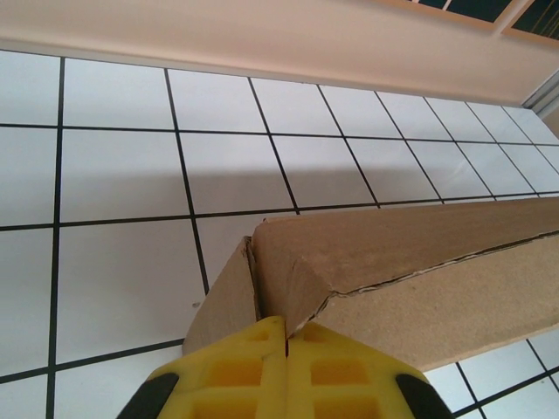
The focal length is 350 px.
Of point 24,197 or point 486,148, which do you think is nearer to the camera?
point 24,197

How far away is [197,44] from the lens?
415mm

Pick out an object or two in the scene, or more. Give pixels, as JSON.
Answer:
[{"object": "paper box", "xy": [393, 279]}]

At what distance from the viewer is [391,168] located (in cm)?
42.0

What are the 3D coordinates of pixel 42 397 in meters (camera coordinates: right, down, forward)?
(-0.134, 0.106, 0.195)

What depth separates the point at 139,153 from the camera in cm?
31.1

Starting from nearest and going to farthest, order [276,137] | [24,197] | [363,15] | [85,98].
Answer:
[24,197] < [85,98] < [276,137] < [363,15]

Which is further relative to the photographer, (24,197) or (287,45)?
(287,45)

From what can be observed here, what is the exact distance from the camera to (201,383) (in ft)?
0.20

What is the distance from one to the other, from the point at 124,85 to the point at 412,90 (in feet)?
1.45

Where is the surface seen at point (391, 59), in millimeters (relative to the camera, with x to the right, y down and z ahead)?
(173, -231, 522)

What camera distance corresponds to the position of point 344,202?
14.21 inches

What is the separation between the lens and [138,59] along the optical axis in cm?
38.3

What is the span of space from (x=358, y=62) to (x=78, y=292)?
18.35 inches

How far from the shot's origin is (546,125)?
2.345 ft

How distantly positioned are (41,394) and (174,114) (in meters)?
0.26

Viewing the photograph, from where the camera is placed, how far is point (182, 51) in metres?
0.41

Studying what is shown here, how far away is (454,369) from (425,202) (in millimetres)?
187
